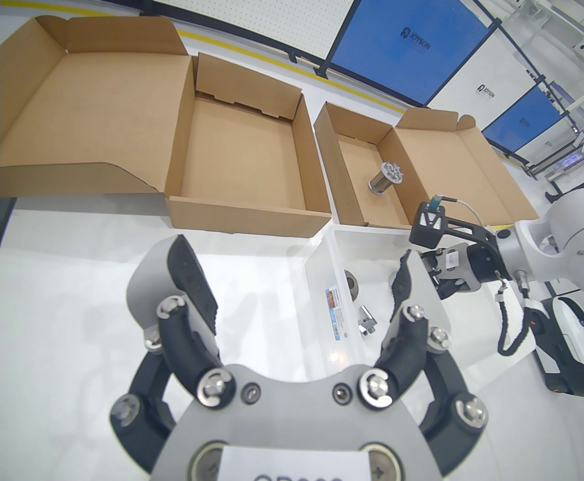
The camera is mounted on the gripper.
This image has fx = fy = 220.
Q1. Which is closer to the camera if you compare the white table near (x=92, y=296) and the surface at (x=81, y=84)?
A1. It looks like the white table near (x=92, y=296) is nearer.

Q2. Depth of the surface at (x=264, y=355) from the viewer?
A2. Approximately 26.8 cm.

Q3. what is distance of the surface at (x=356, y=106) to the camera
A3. Approximately 185.5 cm.

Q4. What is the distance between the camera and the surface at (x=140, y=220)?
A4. 28.1 cm from the camera.

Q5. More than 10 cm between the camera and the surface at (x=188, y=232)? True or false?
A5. true

